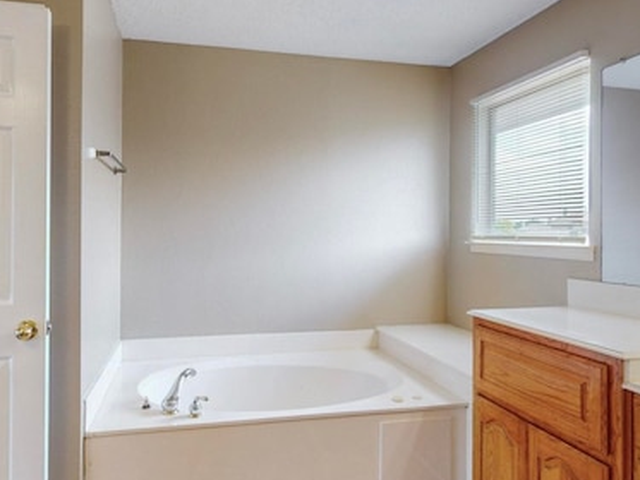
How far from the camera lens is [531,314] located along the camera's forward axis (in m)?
2.32

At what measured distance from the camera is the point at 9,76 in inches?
82.7

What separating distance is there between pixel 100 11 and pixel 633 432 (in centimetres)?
259

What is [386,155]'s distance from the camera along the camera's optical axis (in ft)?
12.9

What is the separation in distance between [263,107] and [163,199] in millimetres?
806

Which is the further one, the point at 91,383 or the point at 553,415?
the point at 91,383

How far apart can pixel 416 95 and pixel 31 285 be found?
2.65 metres

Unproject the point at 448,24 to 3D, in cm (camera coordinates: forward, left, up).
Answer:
(314, -68, 114)

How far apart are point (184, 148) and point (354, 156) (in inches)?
40.2

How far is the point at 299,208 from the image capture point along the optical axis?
151 inches

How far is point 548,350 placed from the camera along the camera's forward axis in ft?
6.24

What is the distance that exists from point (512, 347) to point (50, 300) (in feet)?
5.40

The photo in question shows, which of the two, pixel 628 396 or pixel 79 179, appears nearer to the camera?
pixel 628 396

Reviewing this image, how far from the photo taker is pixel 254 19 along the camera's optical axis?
3202 millimetres

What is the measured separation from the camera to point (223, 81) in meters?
3.73

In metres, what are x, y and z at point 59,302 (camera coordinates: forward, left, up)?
(2.31, 0.91, -0.22)

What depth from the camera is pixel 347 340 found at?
3886 mm

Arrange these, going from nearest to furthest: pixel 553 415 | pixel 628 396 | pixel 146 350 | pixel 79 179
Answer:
pixel 628 396
pixel 553 415
pixel 79 179
pixel 146 350

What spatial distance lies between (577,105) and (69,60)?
209cm

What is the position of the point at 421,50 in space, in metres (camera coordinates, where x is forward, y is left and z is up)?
(3.62, -0.62, 1.15)

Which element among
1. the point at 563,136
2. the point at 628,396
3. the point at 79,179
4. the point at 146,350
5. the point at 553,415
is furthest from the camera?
the point at 146,350

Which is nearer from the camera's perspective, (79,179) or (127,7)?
(79,179)

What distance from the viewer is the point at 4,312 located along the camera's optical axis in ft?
6.90
